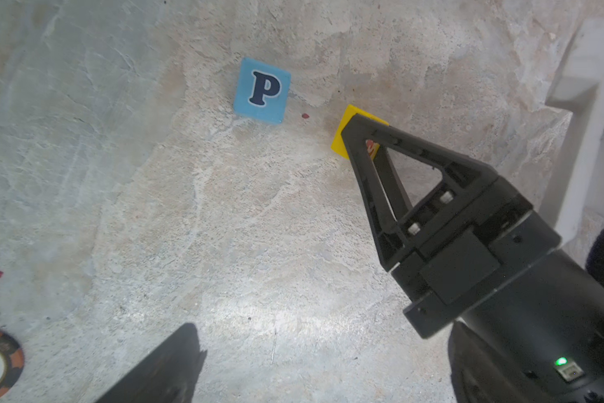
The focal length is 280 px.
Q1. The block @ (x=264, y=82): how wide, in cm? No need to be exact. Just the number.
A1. 3

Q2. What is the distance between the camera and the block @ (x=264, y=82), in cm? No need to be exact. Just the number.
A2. 16

